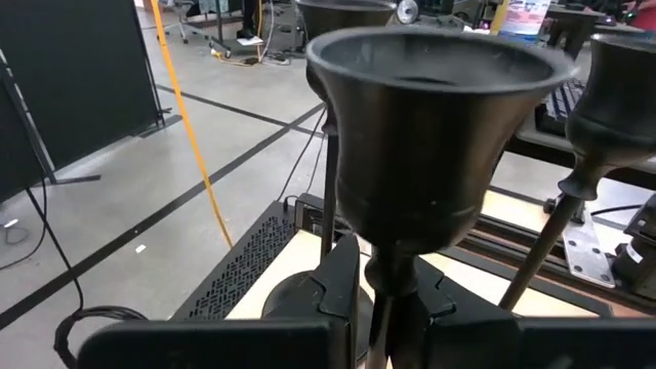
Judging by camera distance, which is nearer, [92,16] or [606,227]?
[606,227]

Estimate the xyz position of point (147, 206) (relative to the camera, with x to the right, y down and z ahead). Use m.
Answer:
(-0.937, 0.095, 1.684)

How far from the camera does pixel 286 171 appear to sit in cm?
201.5

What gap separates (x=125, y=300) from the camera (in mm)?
1250

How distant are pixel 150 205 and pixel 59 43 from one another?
0.904 meters

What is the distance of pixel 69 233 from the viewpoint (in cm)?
149.5

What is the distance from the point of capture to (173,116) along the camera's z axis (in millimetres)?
2544

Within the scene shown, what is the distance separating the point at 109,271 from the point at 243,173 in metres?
0.843

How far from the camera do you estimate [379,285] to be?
0.241 feet

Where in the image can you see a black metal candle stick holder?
(425,133)

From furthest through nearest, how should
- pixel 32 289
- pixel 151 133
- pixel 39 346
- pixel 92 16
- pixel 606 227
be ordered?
pixel 151 133, pixel 92 16, pixel 32 289, pixel 39 346, pixel 606 227

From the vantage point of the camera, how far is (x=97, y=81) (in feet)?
6.057

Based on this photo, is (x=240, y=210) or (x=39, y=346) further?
(x=240, y=210)

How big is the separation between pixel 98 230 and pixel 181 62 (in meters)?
2.661

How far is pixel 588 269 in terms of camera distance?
424mm

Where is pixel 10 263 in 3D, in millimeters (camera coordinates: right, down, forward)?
(-1311, 312, 1348)

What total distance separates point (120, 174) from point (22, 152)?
1.417 ft

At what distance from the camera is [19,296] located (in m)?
1.236
